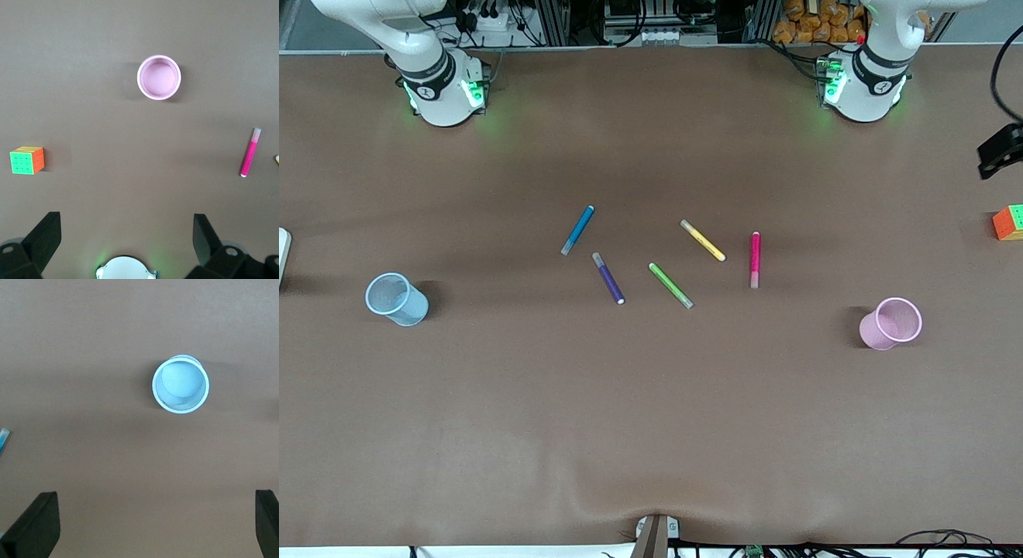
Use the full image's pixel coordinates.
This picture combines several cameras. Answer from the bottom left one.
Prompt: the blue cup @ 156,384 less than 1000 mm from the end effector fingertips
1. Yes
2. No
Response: 1. Yes

